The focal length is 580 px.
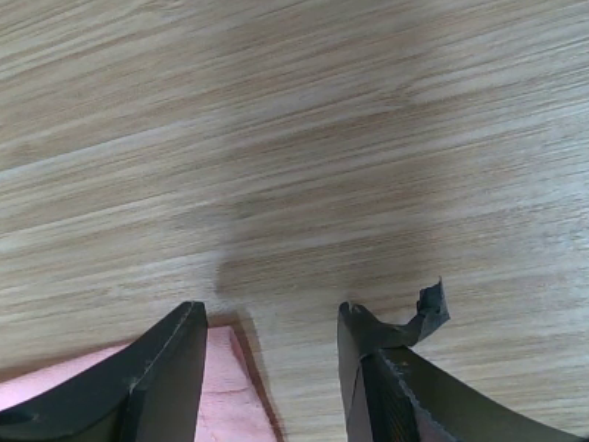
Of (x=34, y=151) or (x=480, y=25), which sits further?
(x=34, y=151)

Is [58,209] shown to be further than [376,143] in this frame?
Yes

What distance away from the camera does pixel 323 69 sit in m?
0.133

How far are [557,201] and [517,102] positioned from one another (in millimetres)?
24

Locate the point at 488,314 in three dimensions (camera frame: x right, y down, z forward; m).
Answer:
(0.048, 0.023, 0.143)

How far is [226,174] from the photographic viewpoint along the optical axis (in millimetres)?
146

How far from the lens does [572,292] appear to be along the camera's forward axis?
0.137 m

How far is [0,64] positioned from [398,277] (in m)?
0.117

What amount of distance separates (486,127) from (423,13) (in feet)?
0.092

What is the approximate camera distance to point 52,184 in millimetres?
158

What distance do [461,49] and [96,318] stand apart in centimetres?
12.4

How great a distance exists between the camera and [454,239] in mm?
139

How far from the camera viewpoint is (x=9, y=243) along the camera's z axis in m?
0.168

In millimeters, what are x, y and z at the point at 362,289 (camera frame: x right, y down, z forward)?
(17, 18, 148)

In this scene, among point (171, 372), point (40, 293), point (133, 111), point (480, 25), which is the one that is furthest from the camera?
point (40, 293)

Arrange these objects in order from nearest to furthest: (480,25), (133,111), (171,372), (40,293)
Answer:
1. (171,372)
2. (480,25)
3. (133,111)
4. (40,293)

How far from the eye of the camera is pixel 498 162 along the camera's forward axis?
0.430 feet

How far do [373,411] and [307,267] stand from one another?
5.6 centimetres

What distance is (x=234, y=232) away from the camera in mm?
151

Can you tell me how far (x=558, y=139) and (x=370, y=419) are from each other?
0.073 meters

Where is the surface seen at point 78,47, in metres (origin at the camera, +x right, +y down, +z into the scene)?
(-0.054, -0.043, 0.144)

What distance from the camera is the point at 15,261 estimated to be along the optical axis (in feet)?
0.556

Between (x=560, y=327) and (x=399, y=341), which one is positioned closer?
(x=399, y=341)
